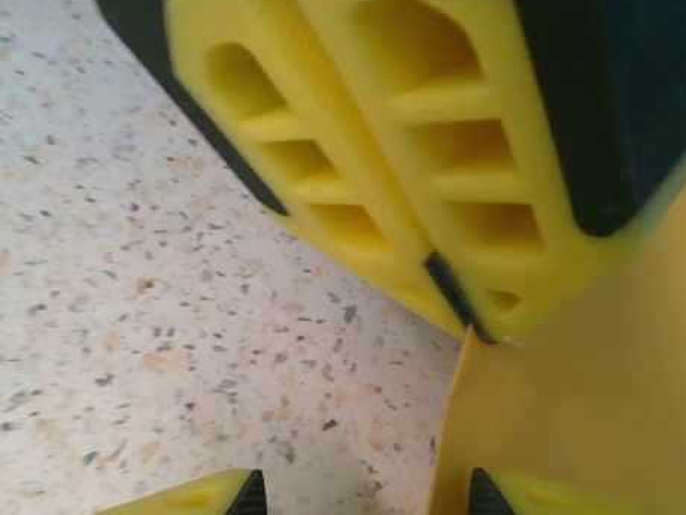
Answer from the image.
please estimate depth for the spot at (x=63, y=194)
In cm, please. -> 15.5
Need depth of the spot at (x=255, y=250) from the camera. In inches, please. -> 6.2
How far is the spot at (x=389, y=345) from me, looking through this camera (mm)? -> 150
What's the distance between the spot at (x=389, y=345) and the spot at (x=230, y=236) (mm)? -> 51
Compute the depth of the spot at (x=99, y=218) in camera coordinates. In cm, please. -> 15.3
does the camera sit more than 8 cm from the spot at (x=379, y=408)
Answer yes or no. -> yes
